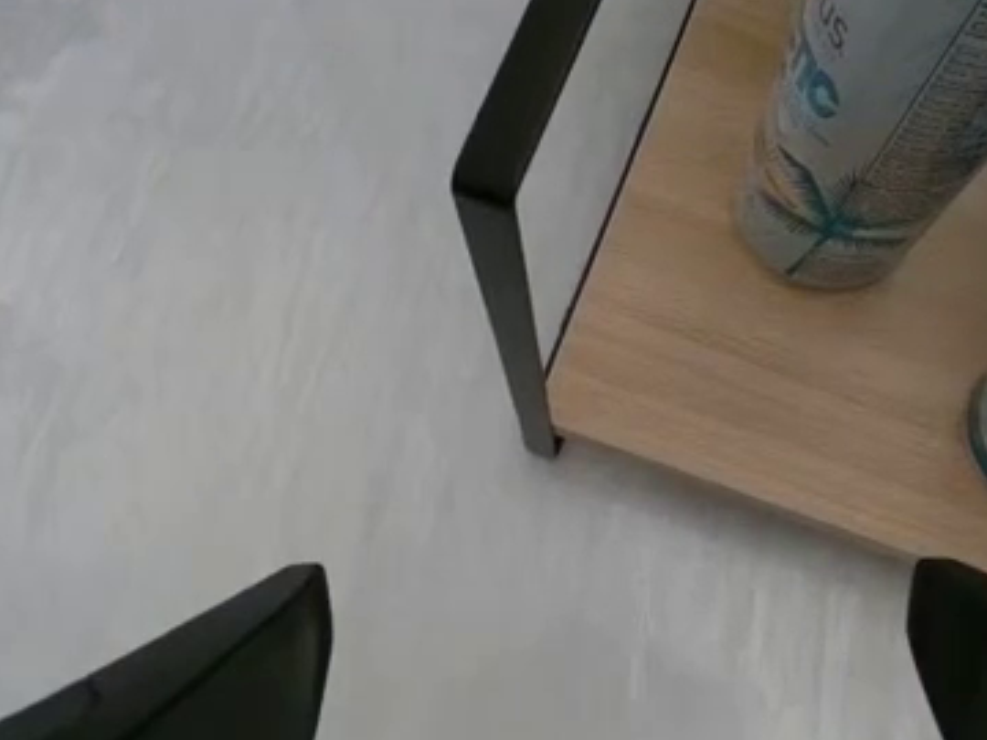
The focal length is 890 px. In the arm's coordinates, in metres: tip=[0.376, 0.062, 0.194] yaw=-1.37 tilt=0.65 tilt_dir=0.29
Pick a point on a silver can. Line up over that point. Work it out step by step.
Silver can: pixel (930, 56)
Going straight down, the gripper lands at: (611, 690)
Offset right in the picture ≈ 0.060 m
Offset up in the picture ≈ 0.109 m
Picture right, in the arm's axes = (cos(yaw), sin(yaw)) = (cos(-1.37), sin(-1.37)) = (0.199, -0.980)
Picture up, in the arm's axes = (-sin(yaw), cos(yaw)) = (0.980, 0.199)
Move = offset right × picture right + offset up × picture up = 0.060 × (0.199, -0.980) + 0.109 × (0.980, 0.199) = (0.119, -0.037) m
Target = tip + move = (0.376, 0.062) + (0.119, -0.037) = (0.495, 0.025) m
Length of the move = √(0.119² + (-0.037)²) = 0.125 m
Lined up before the move (within 0.02 m)? 0.125 ≥ 0.02, so no
